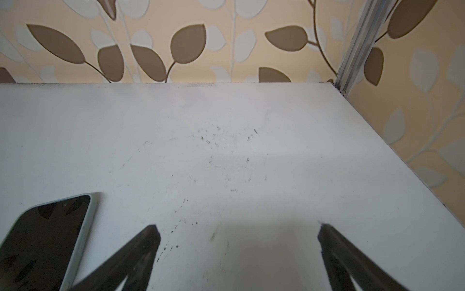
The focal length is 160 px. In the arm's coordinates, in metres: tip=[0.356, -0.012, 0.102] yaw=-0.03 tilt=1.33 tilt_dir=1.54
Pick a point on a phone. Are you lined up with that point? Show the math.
Phone: pixel (42, 245)
Going straight down, the gripper lands at: (237, 279)
Error right in the image ~ -0.204 m
Error up in the image ~ 0.024 m
Image right, in the arm's axes = (cos(yaw), sin(yaw)) = (cos(-0.03), sin(-0.03)) = (1.000, -0.030)
Image up, in the arm's axes = (-sin(yaw), cos(yaw)) = (0.030, 1.000)
Move = error right * image right + error up * image up = -0.204 * (1.000, -0.030) + 0.024 * (0.030, 1.000) = (-0.203, 0.030) m
New position = tip + move = (0.356, -0.012) + (-0.203, 0.030) = (0.153, 0.018) m
Distance to move = sqrt((-0.203)**2 + 0.030**2) = 0.205 m
Lined up (within 0.02 m)? 0.205 >= 0.02, so no
